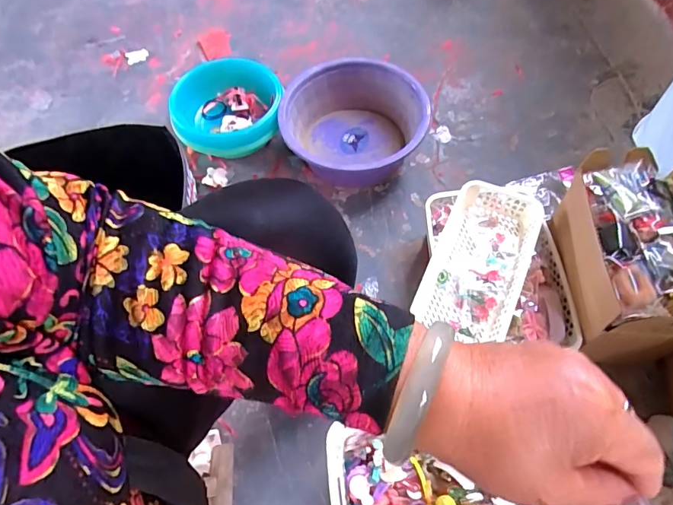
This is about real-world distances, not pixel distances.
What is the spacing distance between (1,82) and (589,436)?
1568 mm

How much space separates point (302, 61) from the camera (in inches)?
43.37

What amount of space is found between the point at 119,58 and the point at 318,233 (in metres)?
1.168

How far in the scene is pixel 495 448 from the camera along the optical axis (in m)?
0.186

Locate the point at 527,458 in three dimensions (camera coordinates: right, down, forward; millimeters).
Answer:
(80, 86, 184)

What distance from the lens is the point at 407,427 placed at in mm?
203

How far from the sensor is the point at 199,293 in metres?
0.230

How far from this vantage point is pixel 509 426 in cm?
18.4

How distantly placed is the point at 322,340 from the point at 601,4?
1293 mm

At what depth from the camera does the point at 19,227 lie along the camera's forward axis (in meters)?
0.201

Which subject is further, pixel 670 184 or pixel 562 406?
pixel 670 184

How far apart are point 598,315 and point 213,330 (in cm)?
54.0

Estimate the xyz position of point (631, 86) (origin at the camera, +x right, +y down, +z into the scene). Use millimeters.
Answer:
(665, -375, 993)

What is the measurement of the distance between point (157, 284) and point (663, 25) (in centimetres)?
132.2

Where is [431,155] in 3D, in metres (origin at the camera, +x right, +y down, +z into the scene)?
(0.206, -0.211, 0.953)

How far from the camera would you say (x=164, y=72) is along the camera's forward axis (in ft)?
3.784

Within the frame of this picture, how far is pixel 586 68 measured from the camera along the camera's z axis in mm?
1010

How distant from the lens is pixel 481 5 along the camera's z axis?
1.127m

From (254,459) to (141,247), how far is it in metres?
0.524

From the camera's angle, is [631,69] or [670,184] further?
[631,69]

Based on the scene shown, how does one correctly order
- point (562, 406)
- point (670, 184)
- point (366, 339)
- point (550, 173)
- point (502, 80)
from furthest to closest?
point (502, 80) → point (550, 173) → point (670, 184) → point (366, 339) → point (562, 406)

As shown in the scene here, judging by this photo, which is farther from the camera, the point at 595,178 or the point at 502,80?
the point at 502,80

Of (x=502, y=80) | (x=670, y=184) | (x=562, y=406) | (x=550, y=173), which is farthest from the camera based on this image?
(x=502, y=80)
